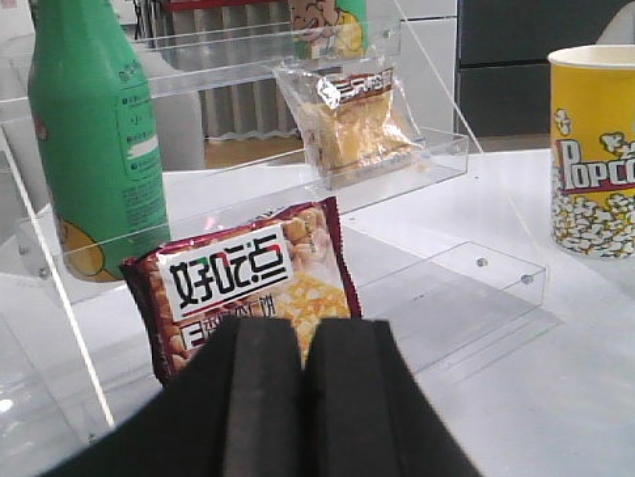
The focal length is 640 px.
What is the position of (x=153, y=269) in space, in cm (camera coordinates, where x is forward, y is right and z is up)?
(34.2, -8.7, -1.6)

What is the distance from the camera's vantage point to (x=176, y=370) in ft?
1.15

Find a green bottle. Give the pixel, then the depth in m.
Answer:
[97, 129], 0.344 m

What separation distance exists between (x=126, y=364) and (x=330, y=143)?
0.733ft

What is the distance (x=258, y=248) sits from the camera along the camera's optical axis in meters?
0.37

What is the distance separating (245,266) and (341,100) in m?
0.17

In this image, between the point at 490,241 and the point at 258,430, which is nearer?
the point at 258,430

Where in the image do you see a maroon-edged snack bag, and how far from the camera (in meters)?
(246, 278), 0.369 meters

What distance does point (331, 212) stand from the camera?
1.354 feet

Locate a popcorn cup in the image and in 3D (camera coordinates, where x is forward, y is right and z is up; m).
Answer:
(613, 148), at (0.544, 0.248, 0.075)

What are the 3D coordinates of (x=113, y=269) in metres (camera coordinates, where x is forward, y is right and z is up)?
(0.373, -0.119, -0.018)

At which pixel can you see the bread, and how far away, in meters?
(351, 127), 0.476 meters

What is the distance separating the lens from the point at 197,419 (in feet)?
0.27

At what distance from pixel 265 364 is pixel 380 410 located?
0.02m

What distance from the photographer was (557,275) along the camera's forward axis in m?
0.57

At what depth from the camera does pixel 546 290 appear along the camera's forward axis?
0.55 meters

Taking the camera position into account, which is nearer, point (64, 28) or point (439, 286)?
point (64, 28)

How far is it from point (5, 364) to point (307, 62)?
0.33 m

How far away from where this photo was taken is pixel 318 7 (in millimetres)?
508

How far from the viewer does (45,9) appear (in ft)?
1.09
